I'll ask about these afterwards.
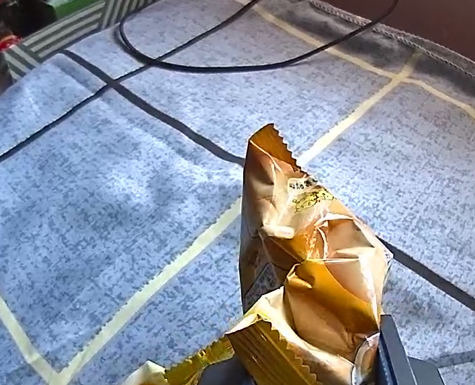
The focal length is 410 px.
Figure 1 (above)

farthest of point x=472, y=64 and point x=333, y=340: point x=472, y=64
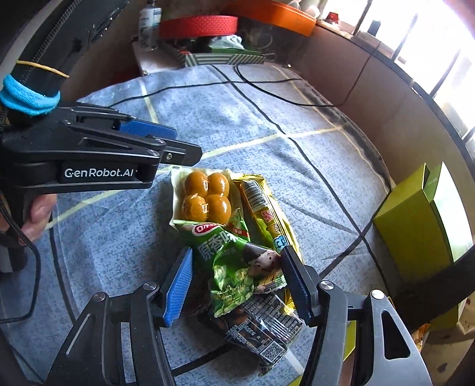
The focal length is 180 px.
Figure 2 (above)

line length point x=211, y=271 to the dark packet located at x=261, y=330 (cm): 5.6
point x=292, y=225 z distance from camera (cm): 17.5
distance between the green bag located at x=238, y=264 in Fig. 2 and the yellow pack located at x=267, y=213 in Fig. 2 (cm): 5.3
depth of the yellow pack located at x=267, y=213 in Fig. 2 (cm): 15.0
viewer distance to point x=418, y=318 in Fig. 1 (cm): 17.4
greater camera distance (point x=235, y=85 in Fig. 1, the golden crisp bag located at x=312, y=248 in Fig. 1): point x=235, y=85 in Fig. 1
